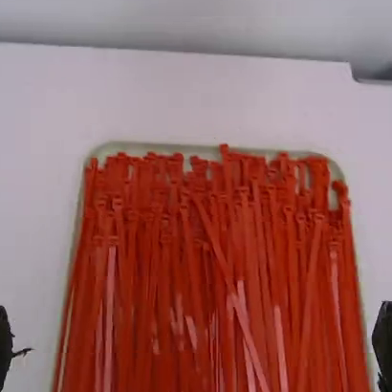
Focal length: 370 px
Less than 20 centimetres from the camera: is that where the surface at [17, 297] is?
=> no
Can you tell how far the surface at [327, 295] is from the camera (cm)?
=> 33.5 centimetres, roughly.
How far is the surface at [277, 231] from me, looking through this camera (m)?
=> Roughly 0.347 metres from the viewpoint.
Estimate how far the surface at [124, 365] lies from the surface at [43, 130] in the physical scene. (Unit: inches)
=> ~9.6 inches
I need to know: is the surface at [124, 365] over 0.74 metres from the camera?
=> no
